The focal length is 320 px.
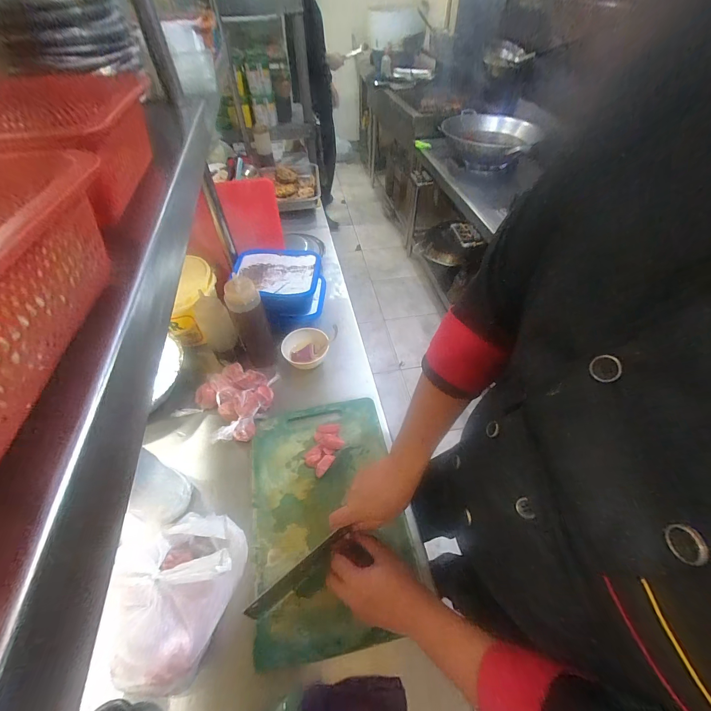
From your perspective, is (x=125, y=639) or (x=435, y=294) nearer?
(x=125, y=639)

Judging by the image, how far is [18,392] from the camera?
0.152 m

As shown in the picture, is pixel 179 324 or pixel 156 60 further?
pixel 179 324

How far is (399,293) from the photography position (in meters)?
2.153

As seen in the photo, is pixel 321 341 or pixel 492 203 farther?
pixel 492 203

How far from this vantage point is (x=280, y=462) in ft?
1.971

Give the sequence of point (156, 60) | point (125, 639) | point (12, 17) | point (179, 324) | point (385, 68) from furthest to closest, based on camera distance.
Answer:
point (385, 68)
point (179, 324)
point (156, 60)
point (125, 639)
point (12, 17)

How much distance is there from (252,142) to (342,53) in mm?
1210

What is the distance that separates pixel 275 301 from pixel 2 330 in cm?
57.5

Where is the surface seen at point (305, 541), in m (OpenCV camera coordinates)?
(-0.083, 0.308, 0.524)

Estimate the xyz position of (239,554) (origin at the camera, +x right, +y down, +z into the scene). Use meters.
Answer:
(-0.173, 0.298, 0.472)

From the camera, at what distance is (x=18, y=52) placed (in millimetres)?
354

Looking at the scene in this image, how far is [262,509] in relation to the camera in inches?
21.70

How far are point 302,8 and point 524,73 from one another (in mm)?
1082

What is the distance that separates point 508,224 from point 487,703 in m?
1.489

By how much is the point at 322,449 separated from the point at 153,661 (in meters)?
0.341

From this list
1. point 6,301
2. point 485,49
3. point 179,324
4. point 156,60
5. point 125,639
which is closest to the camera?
point 6,301

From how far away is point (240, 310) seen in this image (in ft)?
2.000

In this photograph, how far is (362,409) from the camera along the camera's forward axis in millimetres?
669

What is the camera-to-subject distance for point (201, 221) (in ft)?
2.454

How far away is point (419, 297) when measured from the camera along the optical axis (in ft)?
7.013

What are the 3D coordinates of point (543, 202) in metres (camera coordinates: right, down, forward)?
(0.827, -0.675, 1.394)

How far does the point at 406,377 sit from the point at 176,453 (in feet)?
4.267
